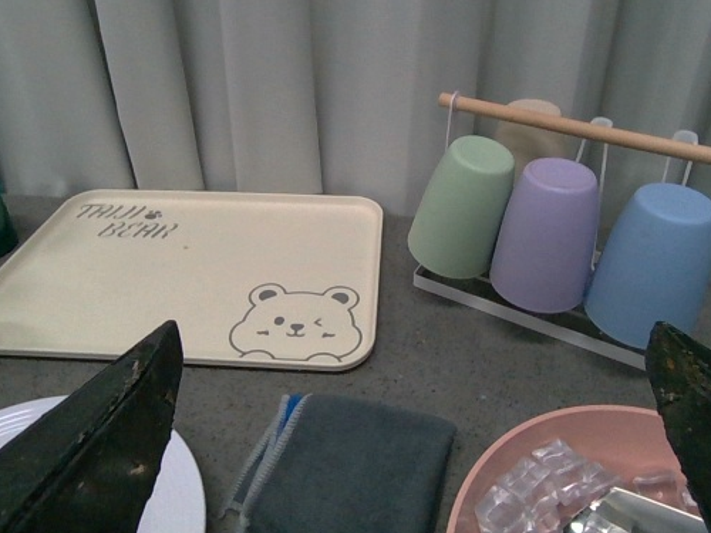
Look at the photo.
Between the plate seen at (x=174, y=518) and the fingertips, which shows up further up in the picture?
the fingertips
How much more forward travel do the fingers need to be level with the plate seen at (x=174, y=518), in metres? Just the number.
0.128
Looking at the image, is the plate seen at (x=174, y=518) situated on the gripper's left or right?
left
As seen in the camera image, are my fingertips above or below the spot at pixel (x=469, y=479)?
above
